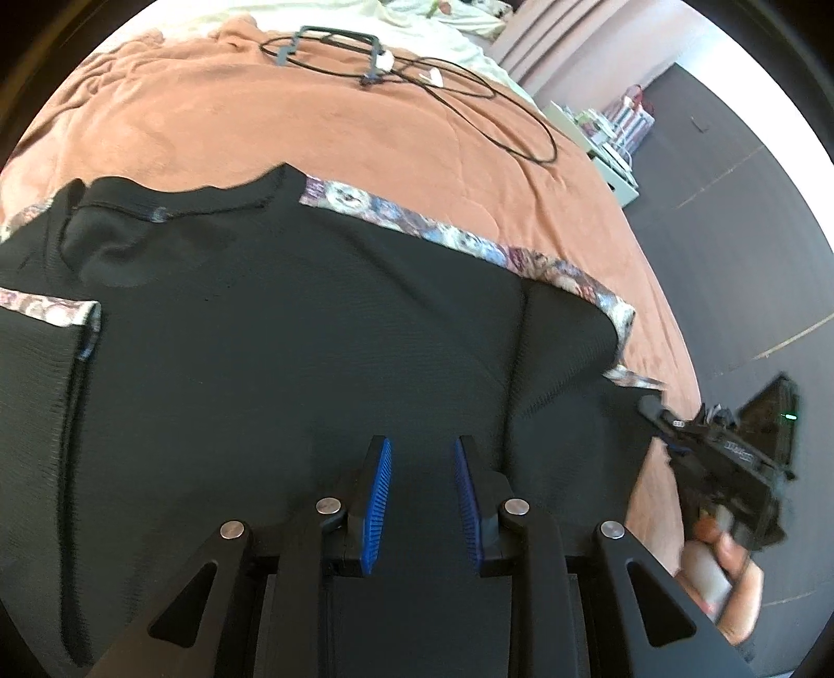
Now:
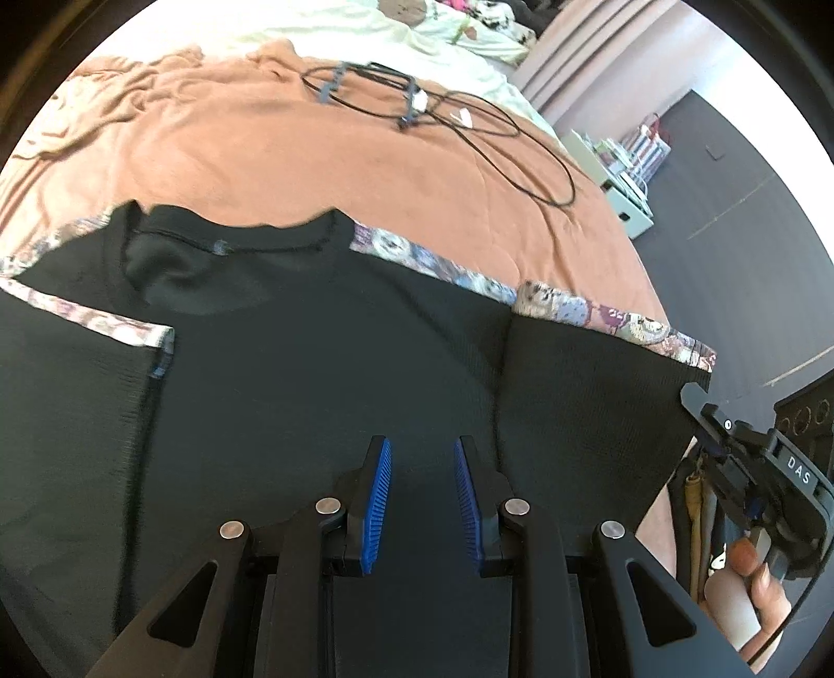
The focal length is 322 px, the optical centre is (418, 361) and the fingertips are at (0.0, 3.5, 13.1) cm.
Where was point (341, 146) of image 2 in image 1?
[296, 104]
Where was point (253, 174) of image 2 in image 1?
[199, 138]
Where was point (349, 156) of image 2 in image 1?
[304, 113]
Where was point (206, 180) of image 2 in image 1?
[151, 149]
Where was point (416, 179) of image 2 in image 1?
[378, 132]
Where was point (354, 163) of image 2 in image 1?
[309, 119]
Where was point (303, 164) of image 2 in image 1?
[253, 124]
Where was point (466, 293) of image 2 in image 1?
[437, 248]
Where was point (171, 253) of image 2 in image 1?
[106, 225]
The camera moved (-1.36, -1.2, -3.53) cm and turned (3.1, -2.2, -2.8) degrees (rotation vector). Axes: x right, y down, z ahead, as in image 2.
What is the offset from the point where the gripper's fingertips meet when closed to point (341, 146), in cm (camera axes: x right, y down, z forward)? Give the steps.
Same point in image 1: (296, 104)
Lens distortion: too large to triangulate
Depth: about 23.9 cm
Right of the camera: about -7.0 cm
Down from the camera: about -19.5 cm
From the fingertips = (right, down, depth) - fingertips = (-7.0, -19.5, 23.9) - (0.0, 3.5, 13.1) = (-7.0, -23.0, 10.8) cm
Is that point where the fingertips would close? no
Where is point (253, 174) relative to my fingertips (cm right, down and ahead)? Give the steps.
Same point in image 1: (199, 138)
Lens distortion: too large to triangulate
Depth: about 19.7 cm
Right of the camera: about -13.0 cm
Down from the camera: about -14.7 cm
From the fingertips = (right, down, depth) - fingertips = (-13.0, -14.7, 19.7) - (0.0, 3.5, 13.1) = (-13.0, -18.2, 6.6) cm
Is that point where the fingertips would close? no
